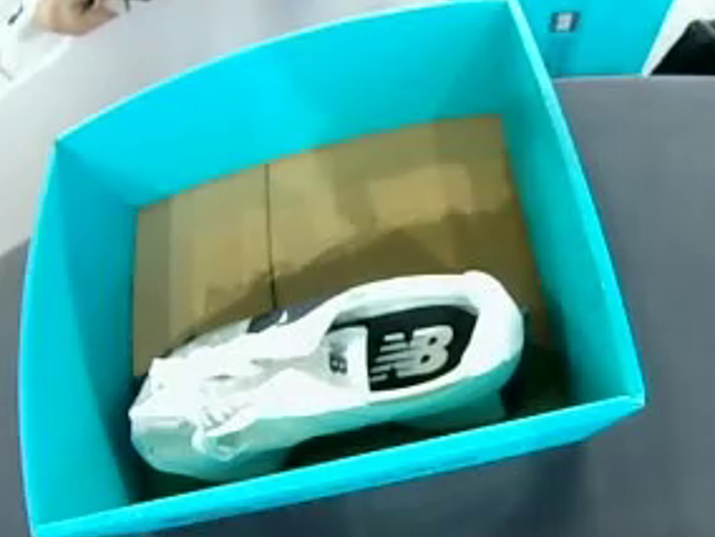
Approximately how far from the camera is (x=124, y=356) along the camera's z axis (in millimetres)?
434

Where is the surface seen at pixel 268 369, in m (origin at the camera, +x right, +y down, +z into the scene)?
(-0.053, 0.055, 0.306)

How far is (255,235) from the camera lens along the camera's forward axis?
18.04 inches

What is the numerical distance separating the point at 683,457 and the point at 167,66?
1.78 metres

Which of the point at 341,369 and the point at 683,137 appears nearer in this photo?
the point at 341,369

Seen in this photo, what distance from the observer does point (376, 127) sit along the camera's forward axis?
0.47m

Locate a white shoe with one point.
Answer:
(326, 376)

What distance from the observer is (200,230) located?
0.47m

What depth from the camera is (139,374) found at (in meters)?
0.44

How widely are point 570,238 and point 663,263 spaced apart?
0.15 m

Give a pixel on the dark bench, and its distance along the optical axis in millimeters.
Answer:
(703, 296), 360 millimeters

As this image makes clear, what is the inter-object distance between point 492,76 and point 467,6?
0.08m

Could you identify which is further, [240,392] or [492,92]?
[492,92]

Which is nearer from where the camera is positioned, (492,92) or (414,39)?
(414,39)

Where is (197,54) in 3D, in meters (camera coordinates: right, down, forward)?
(-0.563, -0.709, 1.594)

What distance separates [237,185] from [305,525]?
0.975 ft

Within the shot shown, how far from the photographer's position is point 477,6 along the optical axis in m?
0.35

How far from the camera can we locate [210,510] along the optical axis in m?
0.27

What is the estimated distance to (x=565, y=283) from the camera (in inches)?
12.51
